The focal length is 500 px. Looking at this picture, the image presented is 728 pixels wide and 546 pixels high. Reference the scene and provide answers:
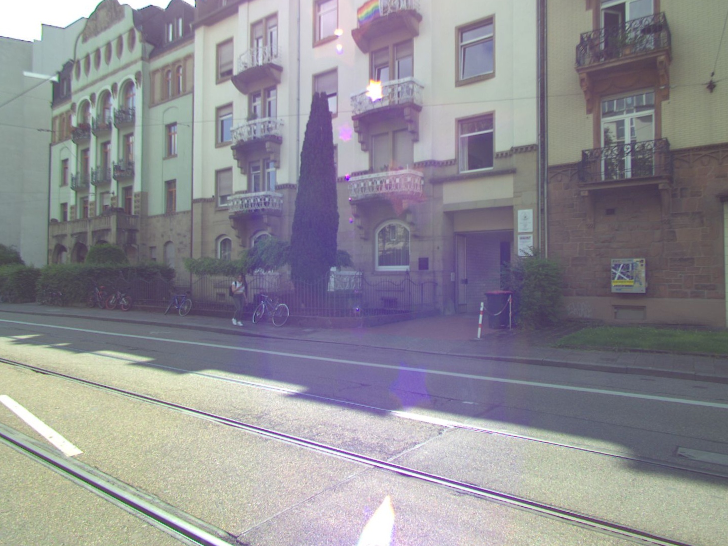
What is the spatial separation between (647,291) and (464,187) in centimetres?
682

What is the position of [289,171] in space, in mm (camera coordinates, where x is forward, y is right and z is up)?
(24023, -3611, 4757)

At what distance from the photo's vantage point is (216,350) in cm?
1093

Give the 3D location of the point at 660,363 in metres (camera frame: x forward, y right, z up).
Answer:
(9.30, 5.35, -1.59)

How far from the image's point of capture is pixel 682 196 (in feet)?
48.7

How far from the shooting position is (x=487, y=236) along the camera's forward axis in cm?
2161

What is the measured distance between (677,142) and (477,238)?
8.37 m

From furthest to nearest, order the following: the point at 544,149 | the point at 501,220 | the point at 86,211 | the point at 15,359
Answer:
the point at 86,211
the point at 501,220
the point at 544,149
the point at 15,359

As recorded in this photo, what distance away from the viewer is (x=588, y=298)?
53.4 ft

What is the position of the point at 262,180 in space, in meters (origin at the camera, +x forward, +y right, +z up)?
(25.01, -5.11, 4.51)

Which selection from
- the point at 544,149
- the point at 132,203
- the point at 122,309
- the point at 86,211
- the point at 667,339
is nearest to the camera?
the point at 667,339

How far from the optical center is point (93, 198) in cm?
3518

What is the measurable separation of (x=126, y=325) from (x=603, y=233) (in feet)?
52.7

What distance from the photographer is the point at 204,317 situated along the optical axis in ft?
60.0

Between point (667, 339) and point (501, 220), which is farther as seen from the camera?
point (501, 220)

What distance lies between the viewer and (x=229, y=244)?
92.5ft

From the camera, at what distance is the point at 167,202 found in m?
31.0

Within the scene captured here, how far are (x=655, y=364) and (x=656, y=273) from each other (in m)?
7.13

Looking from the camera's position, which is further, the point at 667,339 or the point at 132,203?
the point at 132,203

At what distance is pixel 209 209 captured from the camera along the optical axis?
28.1m

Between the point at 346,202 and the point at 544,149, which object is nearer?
the point at 544,149

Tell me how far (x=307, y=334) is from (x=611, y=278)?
9.57m

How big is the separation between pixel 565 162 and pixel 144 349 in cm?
1388
